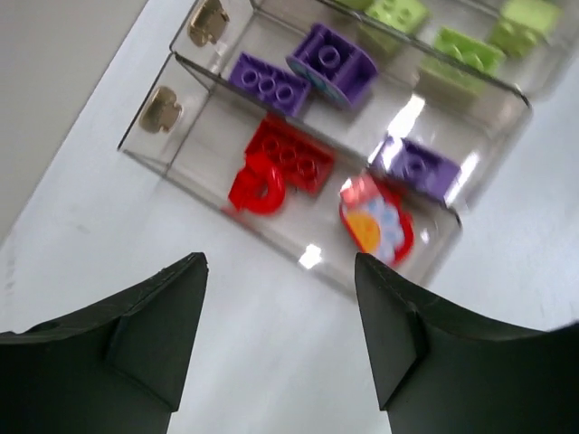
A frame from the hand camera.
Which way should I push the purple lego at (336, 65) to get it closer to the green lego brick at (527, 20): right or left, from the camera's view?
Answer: right
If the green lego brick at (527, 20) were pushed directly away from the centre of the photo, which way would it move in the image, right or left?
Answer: right
